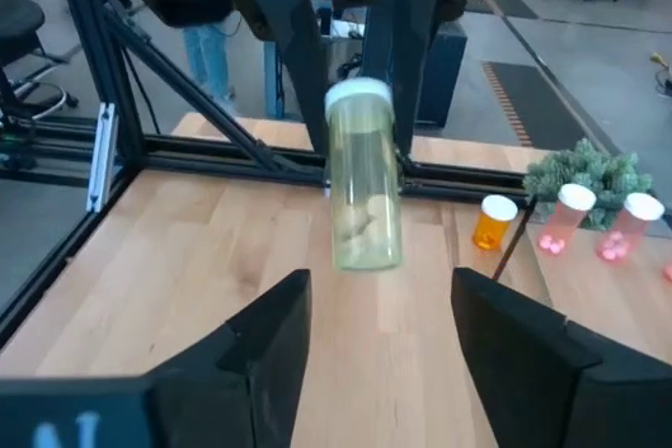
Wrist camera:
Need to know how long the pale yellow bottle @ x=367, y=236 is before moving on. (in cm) 6.6
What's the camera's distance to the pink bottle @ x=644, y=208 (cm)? 32.7
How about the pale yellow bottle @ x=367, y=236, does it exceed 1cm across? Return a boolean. True
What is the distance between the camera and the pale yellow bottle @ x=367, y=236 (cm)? 12.9
